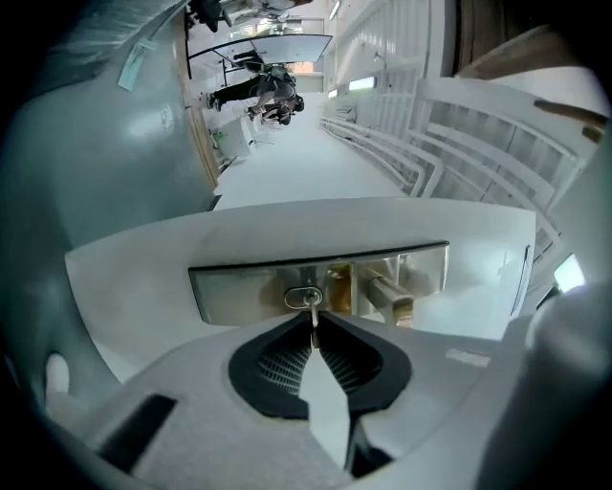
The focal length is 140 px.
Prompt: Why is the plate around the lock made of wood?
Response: It isn't wood; it looks like shiny metal.

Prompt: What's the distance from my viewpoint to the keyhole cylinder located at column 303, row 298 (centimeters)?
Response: 12.5 cm or so.

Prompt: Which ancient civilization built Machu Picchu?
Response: The Inca built Machu Picchu in the 15th century.

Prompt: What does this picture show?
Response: It shows a gripper holding a key at a lock on a shiny metal plate with a handle, with a bright room and people beyond.

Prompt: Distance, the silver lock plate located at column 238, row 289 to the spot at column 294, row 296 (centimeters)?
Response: Estimated: 5.3 cm.

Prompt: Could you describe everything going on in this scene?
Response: A gripper with black ribbed fingers is holding a key up to the lock in a shiny metal plate, which also has a handle, on a pale panel. Behind it is a bright room with white walls, a pale floor and some people in the background. The wide-angle view curves everything and darkens the corners.

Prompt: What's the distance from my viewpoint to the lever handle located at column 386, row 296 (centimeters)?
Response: 10.9 cm from the camera.

